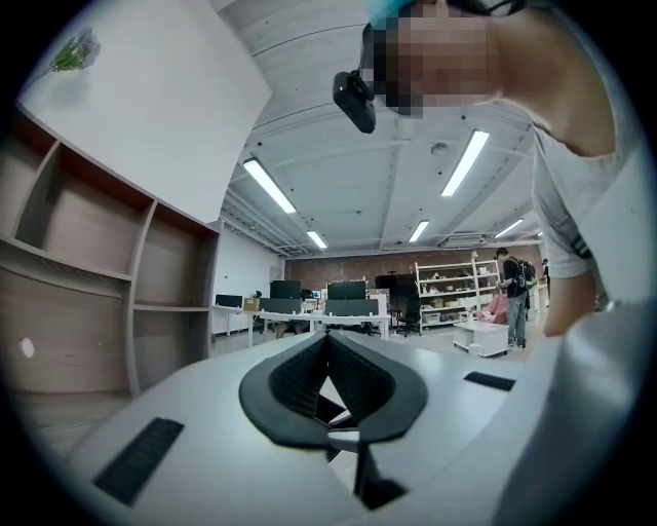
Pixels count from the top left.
Query: Depth to pixel (272,223), please. [m]
Result: 3.70 meters, roughly.
Query: What's the z-distance of pixel (337,140) from the camera, in m?
Result: 1.66 meters, roughly.
Query: Given 1 meter, is pixel (370,324) nearer the camera than that? Return a boolean.
Result: False
Query: Which of the two, pixel (344,239) or pixel (280,165), is further from the camera?
Result: Probably pixel (344,239).
Query: Tell me the distance from the camera to pixel (310,349). [m]
Result: Its depth is about 0.09 meters.
Query: What's the depth to pixel (342,269), in m?
Result: Estimated at 5.04 meters.
Query: Tell me how far it is between pixel (280,165) and pixel (342,269). [m]
Result: Around 3.65 meters, point to point.
